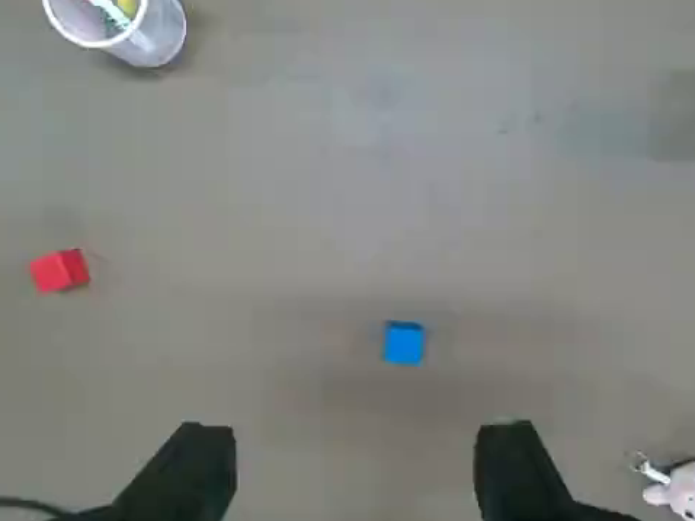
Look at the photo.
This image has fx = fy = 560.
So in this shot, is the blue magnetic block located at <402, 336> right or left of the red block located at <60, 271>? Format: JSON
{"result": "right"}
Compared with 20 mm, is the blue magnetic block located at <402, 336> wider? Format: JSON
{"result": true}
